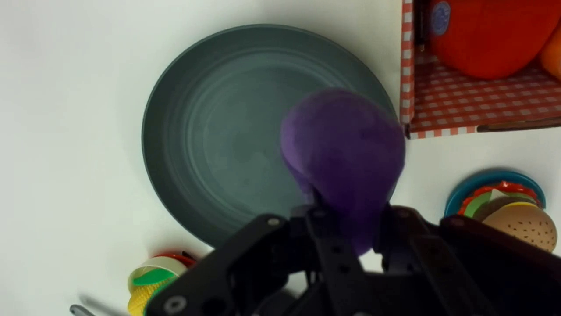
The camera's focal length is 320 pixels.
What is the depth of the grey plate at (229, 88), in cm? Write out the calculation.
True size ≈ 23.8 cm
Edge pixels: (163, 202), (333, 42)
Apparent size = √((333 − 163)² + (202 − 42)²) = 233 px
Distance = focal length × true size ÷ apparent size = 320 × 23.8 ÷ 233 = 32.7 cm
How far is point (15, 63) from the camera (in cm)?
33.4
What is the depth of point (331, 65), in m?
0.29
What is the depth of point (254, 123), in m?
0.33
